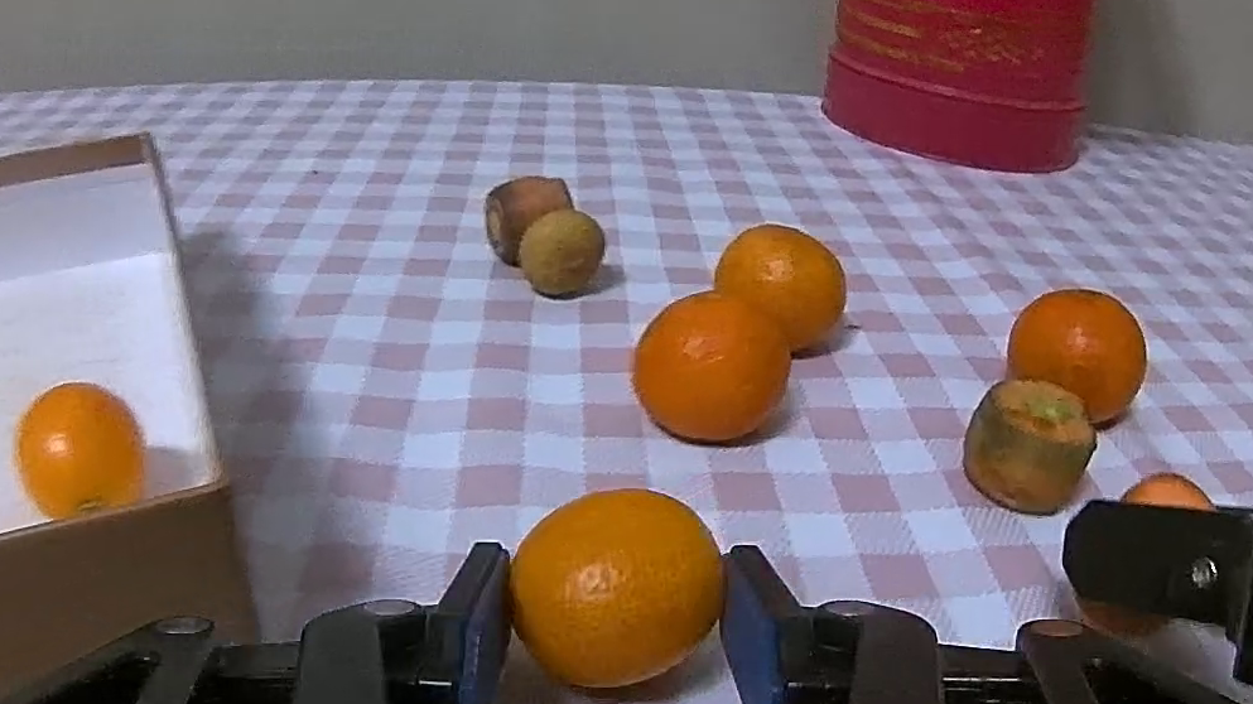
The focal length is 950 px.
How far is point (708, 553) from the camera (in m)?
0.14
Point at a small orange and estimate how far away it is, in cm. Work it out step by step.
Location: (713, 360)
Edge pixels: (647, 327), (772, 411)
Apparent size = sqrt((772 - 647)^2 + (411 - 327)^2) = 151 px
Physical size ≈ 3.6 cm
Depth = focal length * physical size / apparent size = 950 * 3.6 / 151 = 22.6 cm
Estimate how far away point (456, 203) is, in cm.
36.3
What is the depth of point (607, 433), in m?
0.23
